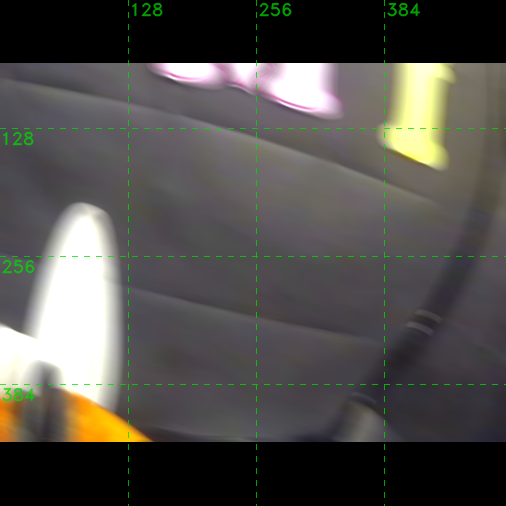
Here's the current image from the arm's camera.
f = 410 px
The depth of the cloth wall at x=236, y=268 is 843 mm.
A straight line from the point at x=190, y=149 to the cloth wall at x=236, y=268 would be 286 mm long.
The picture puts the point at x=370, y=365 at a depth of 1040 mm.
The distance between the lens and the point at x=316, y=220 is 853 mm.
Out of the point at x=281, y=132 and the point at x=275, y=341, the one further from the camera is the point at x=275, y=341.
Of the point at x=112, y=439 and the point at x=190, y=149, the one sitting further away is the point at x=190, y=149.
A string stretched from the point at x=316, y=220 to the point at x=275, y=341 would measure 314 mm.
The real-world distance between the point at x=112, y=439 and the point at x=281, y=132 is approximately 765 mm.
